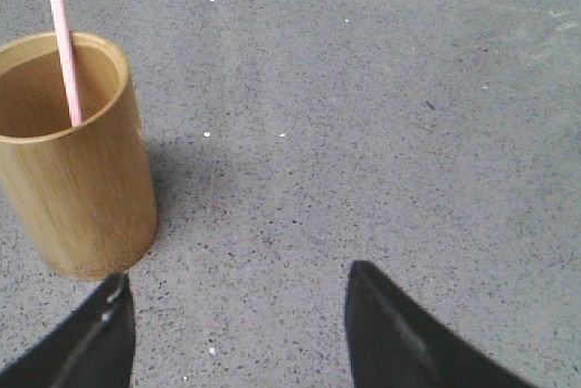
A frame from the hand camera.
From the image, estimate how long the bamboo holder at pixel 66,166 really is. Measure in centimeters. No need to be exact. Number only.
14
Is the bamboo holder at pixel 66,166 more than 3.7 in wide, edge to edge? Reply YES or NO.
NO.
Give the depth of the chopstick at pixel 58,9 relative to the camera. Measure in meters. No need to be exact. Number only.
0.28
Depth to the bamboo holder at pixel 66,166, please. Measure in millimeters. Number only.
255
